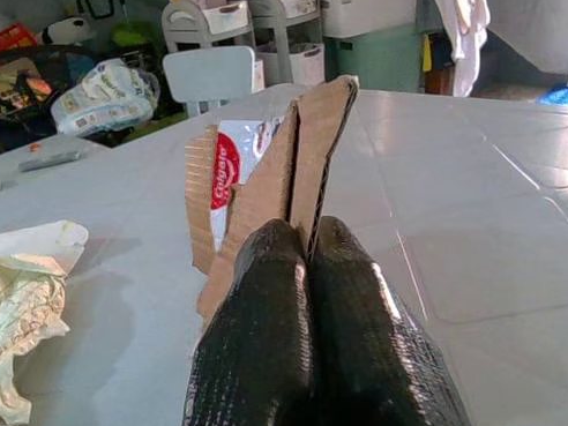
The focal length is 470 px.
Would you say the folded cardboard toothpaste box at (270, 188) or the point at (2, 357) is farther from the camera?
The point at (2, 357), by depth.
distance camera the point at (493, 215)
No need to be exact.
It's 33 cm away.
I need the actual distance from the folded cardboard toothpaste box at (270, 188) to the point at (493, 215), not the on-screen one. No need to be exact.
About 25 cm, straight-line.
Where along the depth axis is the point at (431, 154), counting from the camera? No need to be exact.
About 43 cm.
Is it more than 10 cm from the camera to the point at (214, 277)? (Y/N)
Y
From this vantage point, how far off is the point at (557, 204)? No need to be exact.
The point at (557, 204) sits about 33 cm away.
